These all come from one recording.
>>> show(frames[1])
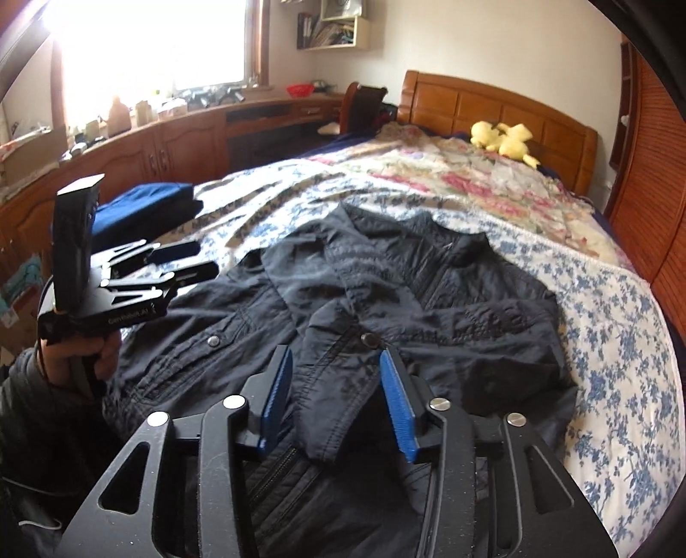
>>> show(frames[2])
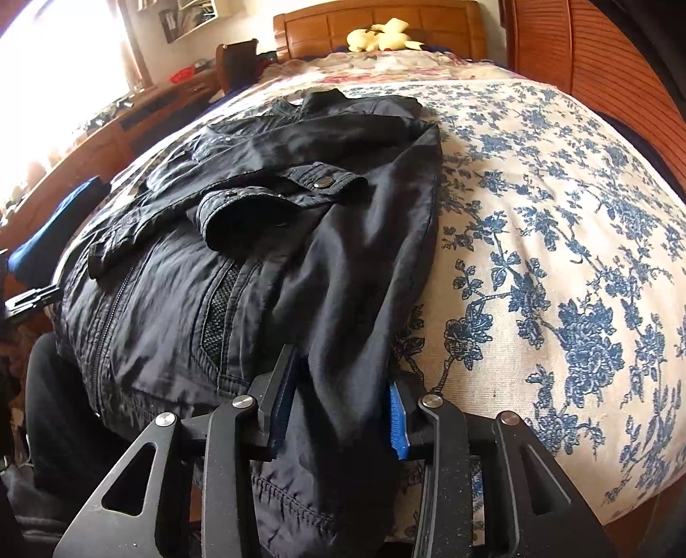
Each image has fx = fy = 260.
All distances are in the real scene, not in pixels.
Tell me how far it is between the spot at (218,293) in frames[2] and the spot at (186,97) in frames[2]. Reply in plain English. Just about 74 inches.
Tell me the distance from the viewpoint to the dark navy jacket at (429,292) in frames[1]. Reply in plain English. Somewhere near 15 inches.
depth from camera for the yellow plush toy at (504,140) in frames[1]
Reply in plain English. Approximately 46 inches.
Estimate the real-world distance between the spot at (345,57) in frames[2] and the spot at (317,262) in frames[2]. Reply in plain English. It's about 64 inches.
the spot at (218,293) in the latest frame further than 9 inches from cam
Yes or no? no
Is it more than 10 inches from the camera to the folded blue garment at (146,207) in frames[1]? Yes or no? yes
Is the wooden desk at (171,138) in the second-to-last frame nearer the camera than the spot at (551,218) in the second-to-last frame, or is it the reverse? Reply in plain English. Closer: the spot at (551,218) in the second-to-last frame
